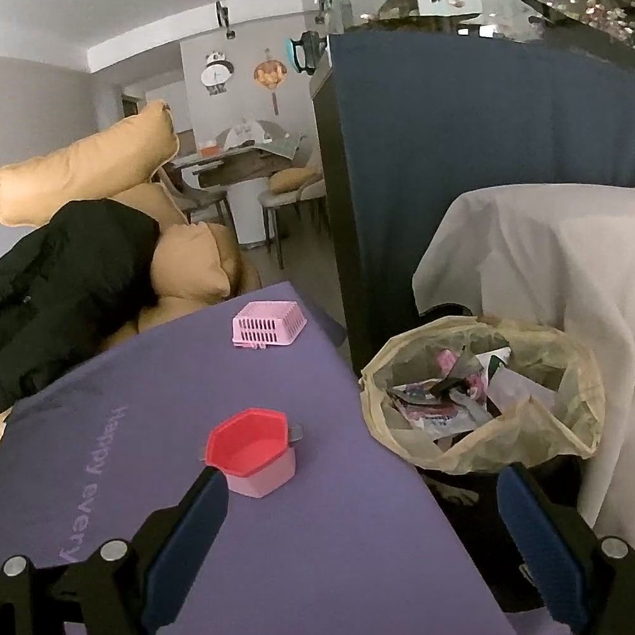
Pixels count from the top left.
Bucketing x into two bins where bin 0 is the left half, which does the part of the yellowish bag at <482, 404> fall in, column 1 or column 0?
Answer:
column 1
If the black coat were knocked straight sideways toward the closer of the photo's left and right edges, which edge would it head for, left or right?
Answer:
left
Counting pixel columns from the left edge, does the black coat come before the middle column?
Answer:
yes
